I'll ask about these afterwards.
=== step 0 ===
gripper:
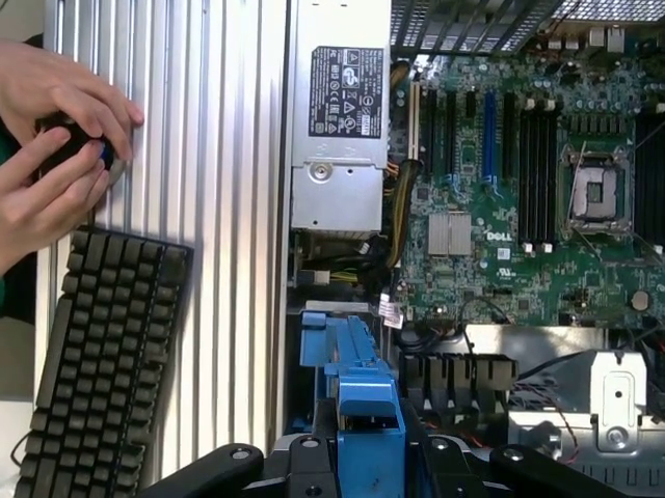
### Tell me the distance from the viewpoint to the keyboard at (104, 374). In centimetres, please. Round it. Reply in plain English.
The keyboard at (104, 374) has a depth from the camera of 41 cm.

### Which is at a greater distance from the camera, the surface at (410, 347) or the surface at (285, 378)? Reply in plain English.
Between the surface at (285, 378) and the surface at (410, 347), the one that lies farther from the camera is the surface at (410, 347).

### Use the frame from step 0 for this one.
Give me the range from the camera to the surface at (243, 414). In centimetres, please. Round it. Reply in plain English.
The photo places the surface at (243, 414) at a depth of 45 cm.

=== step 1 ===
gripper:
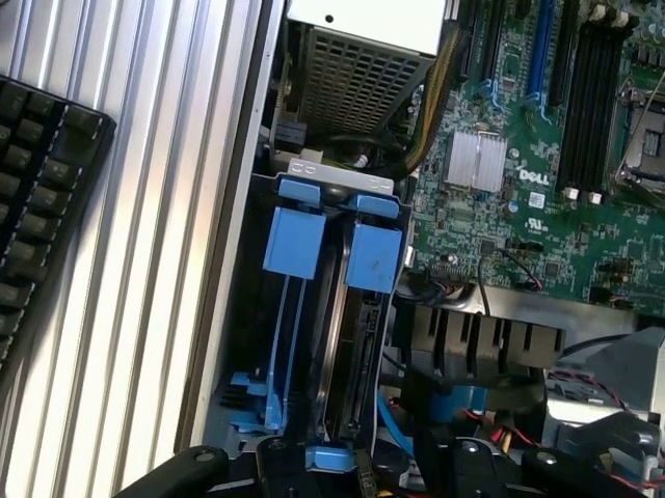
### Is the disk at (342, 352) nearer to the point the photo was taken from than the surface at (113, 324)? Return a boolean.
true

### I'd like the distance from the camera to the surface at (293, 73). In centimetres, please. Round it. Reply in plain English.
The camera depth at the surface at (293, 73) is 19 cm.

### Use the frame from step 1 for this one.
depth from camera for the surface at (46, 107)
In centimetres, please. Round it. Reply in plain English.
The distance between the lens and the surface at (46, 107) is 27 cm.

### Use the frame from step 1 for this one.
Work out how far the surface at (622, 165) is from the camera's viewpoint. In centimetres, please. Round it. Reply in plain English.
The depth of the surface at (622, 165) is 33 cm.

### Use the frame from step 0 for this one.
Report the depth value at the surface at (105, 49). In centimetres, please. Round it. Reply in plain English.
The camera depth at the surface at (105, 49) is 45 cm.

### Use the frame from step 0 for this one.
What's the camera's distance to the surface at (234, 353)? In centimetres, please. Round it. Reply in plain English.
Measured from the camera, the surface at (234, 353) is 45 cm away.

